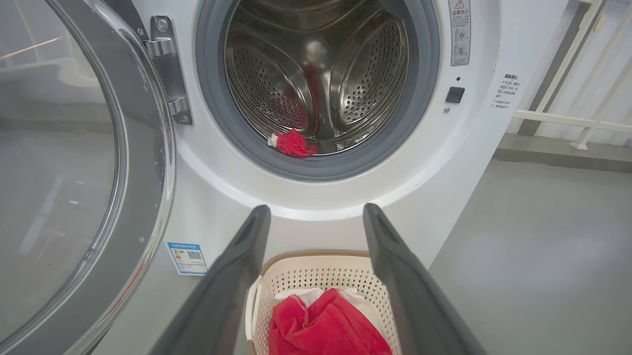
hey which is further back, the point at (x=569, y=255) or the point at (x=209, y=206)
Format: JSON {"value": "point at (x=569, y=255)"}
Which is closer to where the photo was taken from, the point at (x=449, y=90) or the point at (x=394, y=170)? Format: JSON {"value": "point at (x=449, y=90)"}
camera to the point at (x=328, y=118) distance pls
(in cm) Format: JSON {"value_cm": 42.1}
